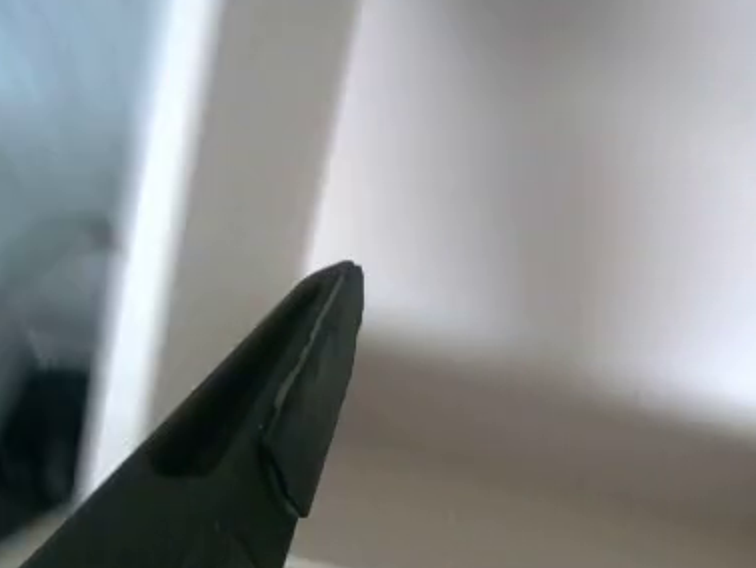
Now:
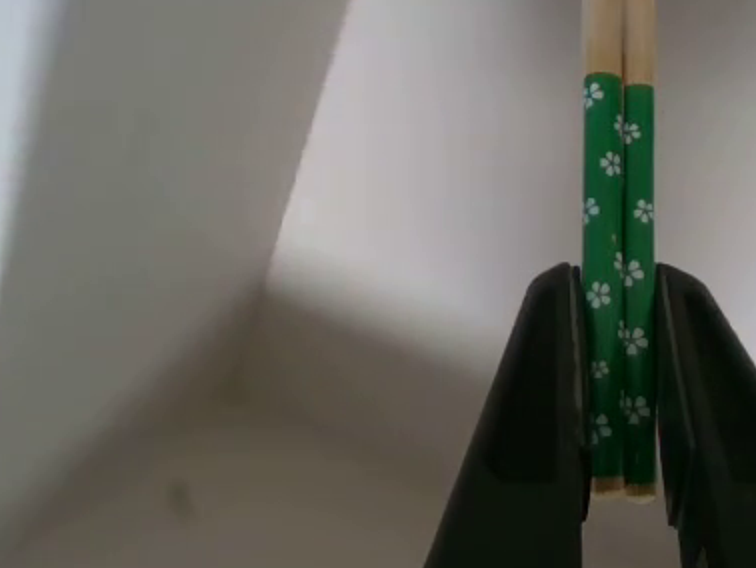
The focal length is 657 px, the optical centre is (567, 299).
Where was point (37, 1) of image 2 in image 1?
[197, 128]
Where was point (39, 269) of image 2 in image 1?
[186, 291]
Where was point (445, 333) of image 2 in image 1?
[435, 338]
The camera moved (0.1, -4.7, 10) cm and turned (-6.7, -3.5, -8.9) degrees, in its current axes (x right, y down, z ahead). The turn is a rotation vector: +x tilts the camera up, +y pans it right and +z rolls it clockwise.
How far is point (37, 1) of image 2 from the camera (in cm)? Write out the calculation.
In image 1: (197, 128)
Lens distortion: small
Corrected for the turn = (197, 128) rotated by (6.7, 3.5, 8.9) degrees = (270, -4)
Shift in x = 270 - 37 = 233 px
Pixels from centre = 270 - 567 = -297 px
Depth = (focal length * move right - pixels from centre * move ahead) / shift = (657 * 0.1 - (-297) * 10) / 233 = (65.7 - (-2970)) / 233 = 3035.7 / 233 = 13.0 cm
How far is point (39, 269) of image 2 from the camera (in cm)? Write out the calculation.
In image 1: (186, 291)
Lens distortion: small
Corrected for the turn = (186, 291) rotated by (6.7, 3.5, 8.9) degrees = (245, 161)
Shift in x = 245 - 39 = 206 px
Pixels from centre = 245 - 567 = -322 px
Depth = (focal length * move right - pixels from centre * move ahead) / shift = (657 * 0.1 - (-322) * 10) / 206 = (65.7 - (-3220)) / 206 = 3285.7 / 206 = 15.9 cm
